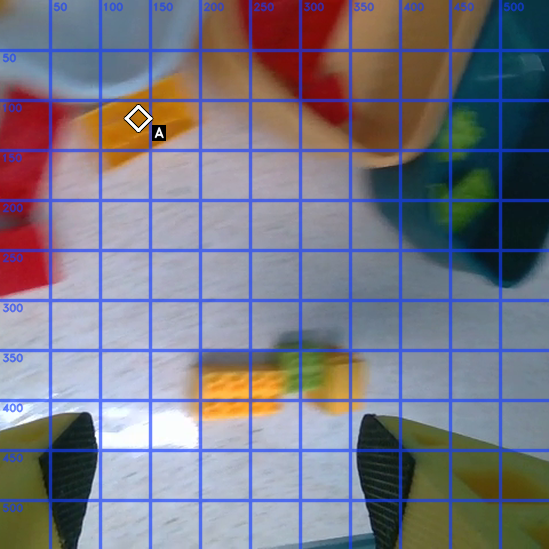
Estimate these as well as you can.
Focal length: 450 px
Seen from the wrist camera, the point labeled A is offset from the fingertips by 4.9 centimeters to the left.
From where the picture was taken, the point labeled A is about 24.3 centimeters away.
